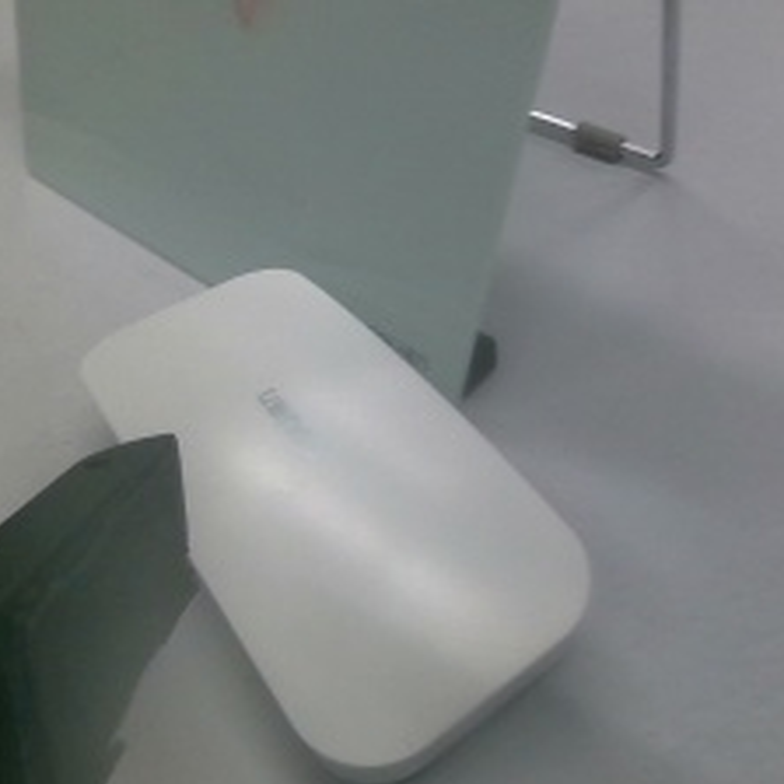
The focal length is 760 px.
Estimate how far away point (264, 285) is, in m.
0.200
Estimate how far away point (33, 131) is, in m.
0.281
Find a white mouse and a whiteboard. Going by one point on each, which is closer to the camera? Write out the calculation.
White mouse: pixel (390, 558), depth: about 14.4 cm
Whiteboard: pixel (281, 131), depth: about 19.9 cm
Depths: 14.4 < 19.9
Closer to the camera: white mouse
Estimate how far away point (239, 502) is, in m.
0.150
